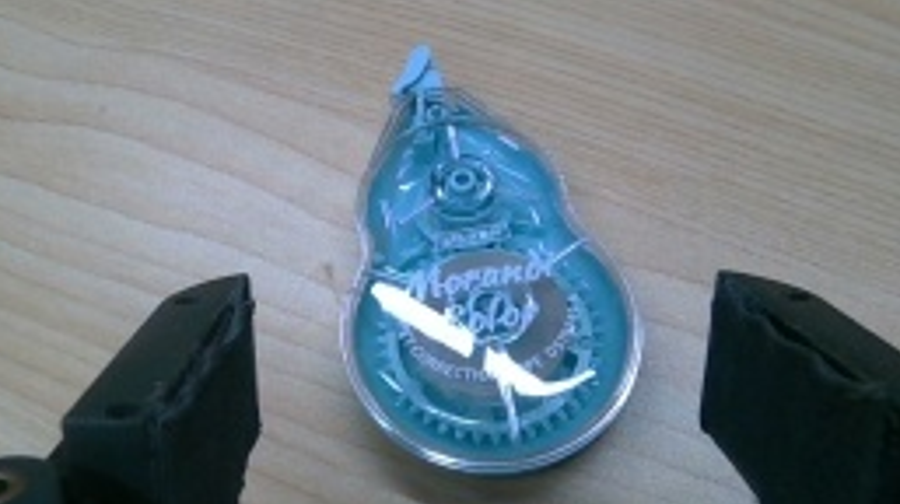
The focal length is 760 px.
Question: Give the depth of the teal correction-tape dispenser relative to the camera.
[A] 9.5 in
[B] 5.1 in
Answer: B

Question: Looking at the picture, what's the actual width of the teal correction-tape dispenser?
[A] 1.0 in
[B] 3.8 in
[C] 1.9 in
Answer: C

